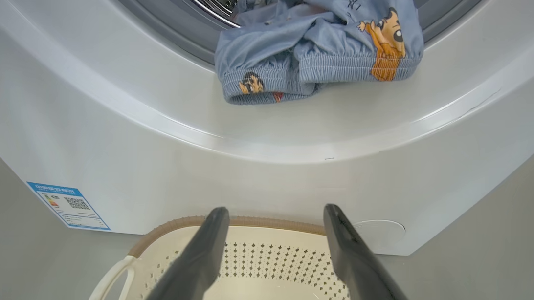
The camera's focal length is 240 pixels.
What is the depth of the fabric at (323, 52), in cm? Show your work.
Real span ≈ 13.9 cm
Edges: (216, 52), (422, 52)
Span in pixels = 422 − 216 = 206 px
Depth = focal length × real span / span in pixels = 240 × 13.9 / 206 = 16.2 cm
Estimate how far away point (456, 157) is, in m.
0.241
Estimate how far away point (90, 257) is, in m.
0.348
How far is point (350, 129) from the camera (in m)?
0.236
